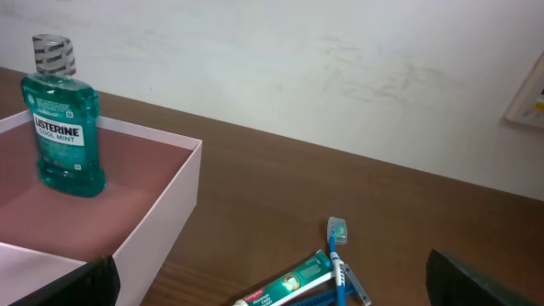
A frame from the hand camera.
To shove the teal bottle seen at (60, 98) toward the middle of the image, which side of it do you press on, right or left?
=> left
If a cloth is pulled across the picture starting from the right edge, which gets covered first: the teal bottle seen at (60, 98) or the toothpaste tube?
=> the toothpaste tube
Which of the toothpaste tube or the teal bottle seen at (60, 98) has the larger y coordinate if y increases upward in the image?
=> the teal bottle
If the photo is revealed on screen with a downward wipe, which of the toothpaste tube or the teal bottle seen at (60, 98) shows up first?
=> the teal bottle
